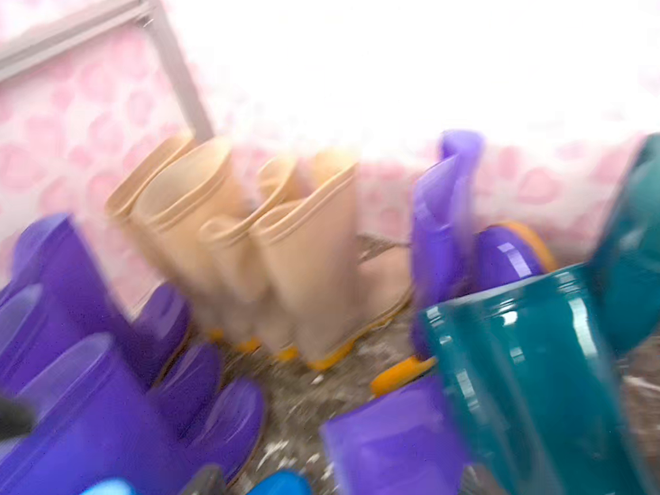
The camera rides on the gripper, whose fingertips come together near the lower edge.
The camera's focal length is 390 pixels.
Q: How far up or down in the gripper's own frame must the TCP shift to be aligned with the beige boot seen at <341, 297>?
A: down by 0.170m
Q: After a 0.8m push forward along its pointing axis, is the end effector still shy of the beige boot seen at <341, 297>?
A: no
